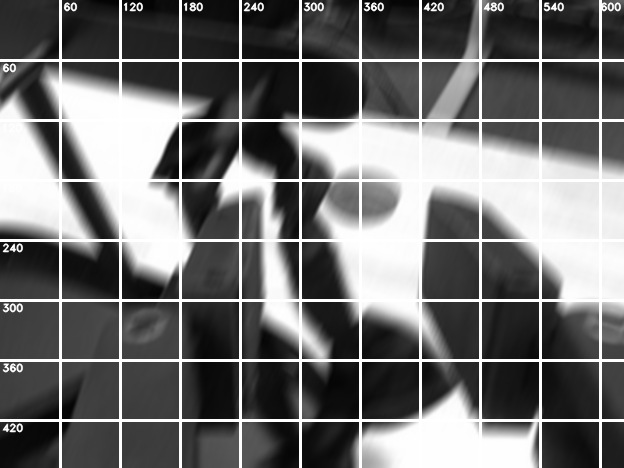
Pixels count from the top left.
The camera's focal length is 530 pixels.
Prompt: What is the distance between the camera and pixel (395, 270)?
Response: 0.318 m.

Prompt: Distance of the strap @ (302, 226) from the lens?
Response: 0.139 m.

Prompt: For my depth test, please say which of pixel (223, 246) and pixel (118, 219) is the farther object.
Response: Pixel (118, 219).

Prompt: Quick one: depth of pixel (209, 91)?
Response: 0.145 m.

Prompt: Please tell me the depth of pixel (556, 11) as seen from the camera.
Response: 1.759 m.

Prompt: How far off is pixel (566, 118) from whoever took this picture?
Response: 1.423 m.

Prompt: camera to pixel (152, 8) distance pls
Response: 1.495 m.

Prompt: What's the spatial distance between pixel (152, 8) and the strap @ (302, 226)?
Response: 1.569 m.

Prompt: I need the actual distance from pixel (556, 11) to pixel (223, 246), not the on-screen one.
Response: 2.011 m.

